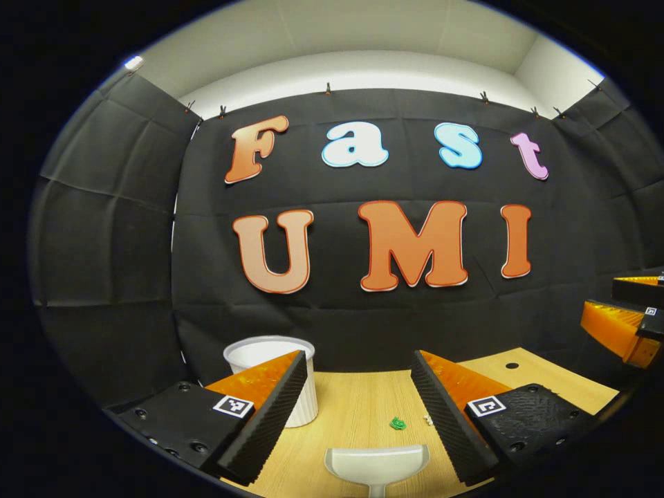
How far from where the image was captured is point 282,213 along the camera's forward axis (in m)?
0.670

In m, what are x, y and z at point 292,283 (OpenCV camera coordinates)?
(-0.121, 0.118, 0.651)

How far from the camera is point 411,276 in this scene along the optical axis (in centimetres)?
60.0

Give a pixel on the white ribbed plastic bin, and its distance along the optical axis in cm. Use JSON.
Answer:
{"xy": [306, 398], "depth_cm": 37.9}

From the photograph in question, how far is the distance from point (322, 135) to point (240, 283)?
2.074 feet

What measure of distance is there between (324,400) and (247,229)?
2.048 ft

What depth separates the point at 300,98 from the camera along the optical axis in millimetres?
730

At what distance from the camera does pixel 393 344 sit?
60.0 cm

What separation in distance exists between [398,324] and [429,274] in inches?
7.67

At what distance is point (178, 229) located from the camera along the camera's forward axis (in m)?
0.719

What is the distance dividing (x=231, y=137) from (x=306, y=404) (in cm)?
105.1

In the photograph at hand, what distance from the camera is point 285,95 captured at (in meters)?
0.784

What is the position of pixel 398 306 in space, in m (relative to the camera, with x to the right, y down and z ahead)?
(0.192, 0.190, 0.604)

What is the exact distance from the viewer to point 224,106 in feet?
2.714

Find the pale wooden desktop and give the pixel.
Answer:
(356, 422)

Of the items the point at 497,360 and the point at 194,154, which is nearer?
the point at 497,360

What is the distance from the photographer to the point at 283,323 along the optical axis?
64.2 cm
